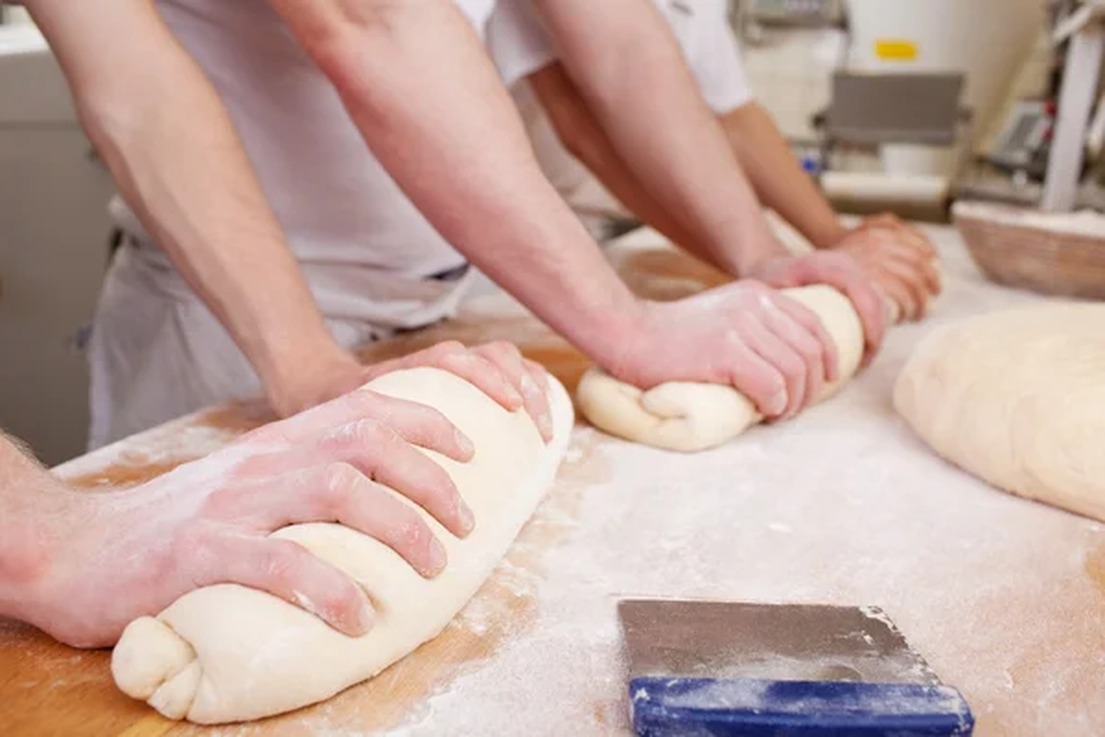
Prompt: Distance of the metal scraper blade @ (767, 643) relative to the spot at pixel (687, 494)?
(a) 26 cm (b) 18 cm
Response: (b)

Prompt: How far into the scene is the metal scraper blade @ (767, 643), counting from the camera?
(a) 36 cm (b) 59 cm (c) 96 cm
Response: (b)

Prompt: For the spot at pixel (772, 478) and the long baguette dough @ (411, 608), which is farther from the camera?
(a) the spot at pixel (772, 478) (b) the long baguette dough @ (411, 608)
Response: (a)

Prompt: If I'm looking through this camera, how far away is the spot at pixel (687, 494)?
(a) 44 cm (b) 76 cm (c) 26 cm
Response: (b)

